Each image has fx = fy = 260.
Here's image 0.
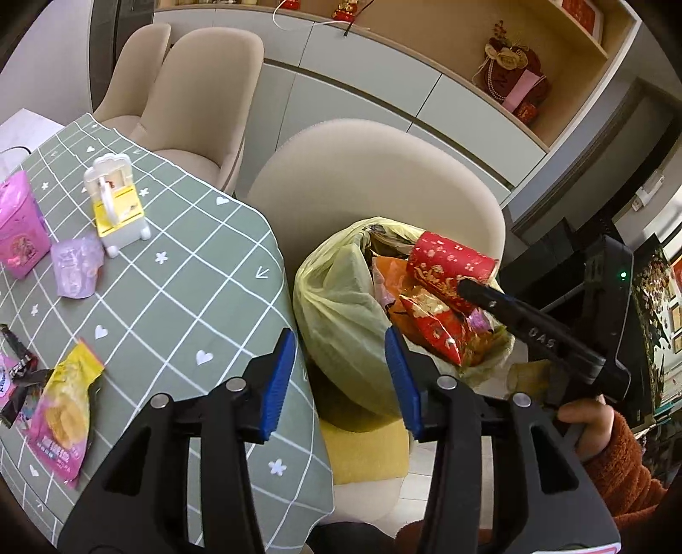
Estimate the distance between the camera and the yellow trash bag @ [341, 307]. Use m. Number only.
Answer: 0.223
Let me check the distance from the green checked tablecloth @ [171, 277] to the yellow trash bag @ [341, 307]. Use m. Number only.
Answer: 0.164
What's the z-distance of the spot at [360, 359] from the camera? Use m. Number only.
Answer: 0.212
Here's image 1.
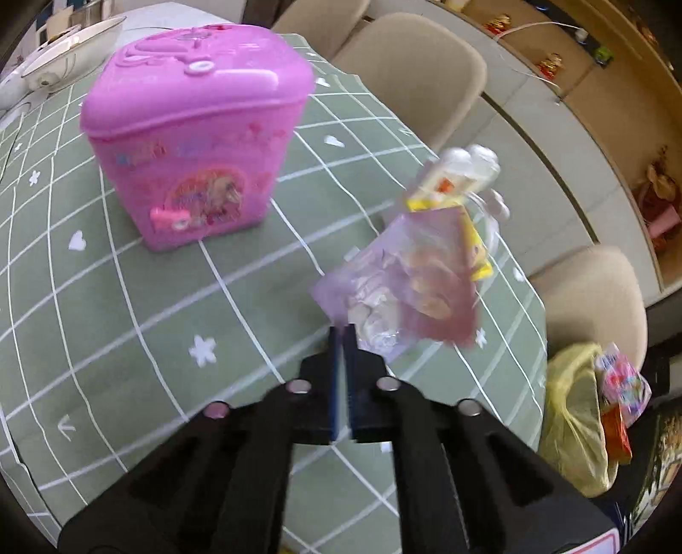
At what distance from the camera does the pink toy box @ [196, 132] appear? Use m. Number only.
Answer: 0.061
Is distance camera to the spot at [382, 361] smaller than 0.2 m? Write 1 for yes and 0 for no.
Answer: 1
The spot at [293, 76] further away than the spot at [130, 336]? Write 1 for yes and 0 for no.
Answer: 0
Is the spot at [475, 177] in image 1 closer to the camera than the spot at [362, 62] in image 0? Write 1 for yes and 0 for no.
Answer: 1
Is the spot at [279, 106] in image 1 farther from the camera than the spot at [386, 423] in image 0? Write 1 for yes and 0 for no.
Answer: 0
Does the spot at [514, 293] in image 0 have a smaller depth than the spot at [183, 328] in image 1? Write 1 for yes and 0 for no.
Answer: 0
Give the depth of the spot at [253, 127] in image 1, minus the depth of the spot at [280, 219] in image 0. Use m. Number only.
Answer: -0.224
